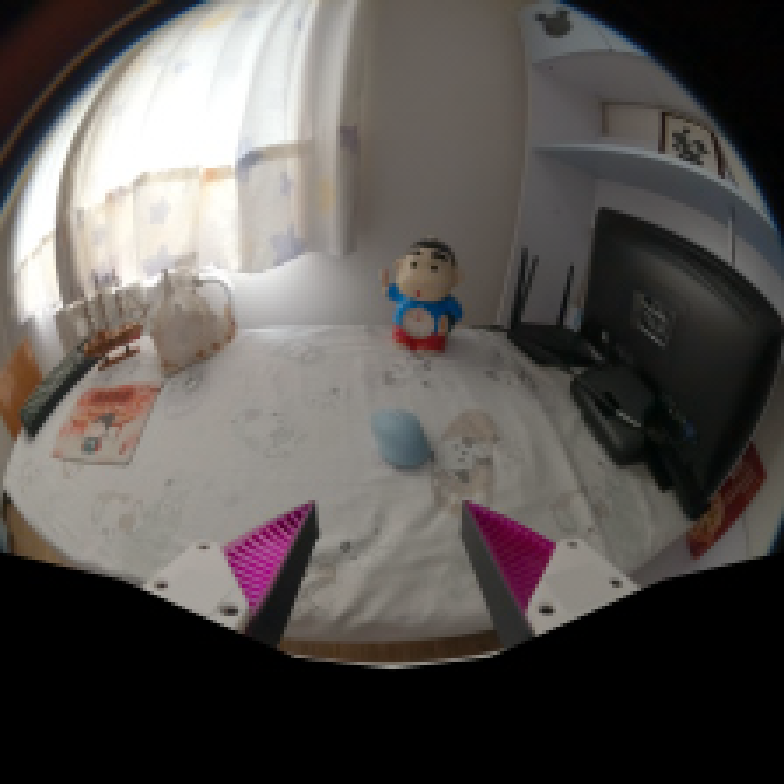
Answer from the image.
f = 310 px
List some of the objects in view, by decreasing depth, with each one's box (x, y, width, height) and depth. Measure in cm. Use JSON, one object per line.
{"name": "cartoon boy figurine", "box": [382, 238, 80, 116], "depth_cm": 49.5}
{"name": "light blue computer mouse", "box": [371, 410, 59, 59], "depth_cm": 37.9}

